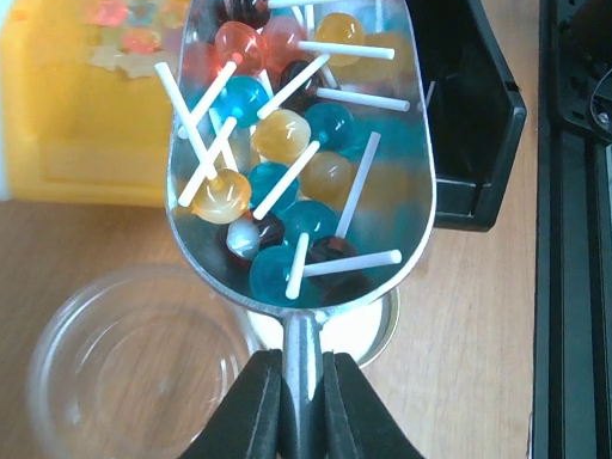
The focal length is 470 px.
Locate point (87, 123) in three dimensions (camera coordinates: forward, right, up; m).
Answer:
(0.264, -0.126, 0.061)

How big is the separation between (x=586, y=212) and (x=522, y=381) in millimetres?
142

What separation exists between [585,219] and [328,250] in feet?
0.979

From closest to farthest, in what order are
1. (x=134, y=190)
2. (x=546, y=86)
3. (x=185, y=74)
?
(x=185, y=74) → (x=134, y=190) → (x=546, y=86)

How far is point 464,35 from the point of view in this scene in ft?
0.894

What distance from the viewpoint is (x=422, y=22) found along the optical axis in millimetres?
312

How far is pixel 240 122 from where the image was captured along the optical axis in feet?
0.374

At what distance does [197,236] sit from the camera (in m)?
0.103

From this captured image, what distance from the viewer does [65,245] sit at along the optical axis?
24.3 cm

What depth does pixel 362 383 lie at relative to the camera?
3.02 inches

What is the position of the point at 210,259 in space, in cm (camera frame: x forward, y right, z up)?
(10.2, -2.1, -0.7)

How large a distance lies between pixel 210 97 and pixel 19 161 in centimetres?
13.5

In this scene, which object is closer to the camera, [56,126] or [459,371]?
[56,126]

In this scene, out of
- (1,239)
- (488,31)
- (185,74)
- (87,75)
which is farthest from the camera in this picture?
(87,75)

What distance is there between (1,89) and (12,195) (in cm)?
4.7

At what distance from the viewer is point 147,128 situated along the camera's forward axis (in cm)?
27.3

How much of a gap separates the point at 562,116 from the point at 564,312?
156 mm

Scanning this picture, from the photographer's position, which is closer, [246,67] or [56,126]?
[246,67]

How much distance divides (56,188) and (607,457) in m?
0.319

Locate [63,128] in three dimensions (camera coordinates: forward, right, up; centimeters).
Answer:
(25.3, -13.3, 5.6)

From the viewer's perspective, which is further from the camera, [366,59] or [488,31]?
[488,31]

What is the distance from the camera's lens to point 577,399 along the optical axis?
0.274 meters

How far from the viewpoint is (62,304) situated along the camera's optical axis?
231 mm
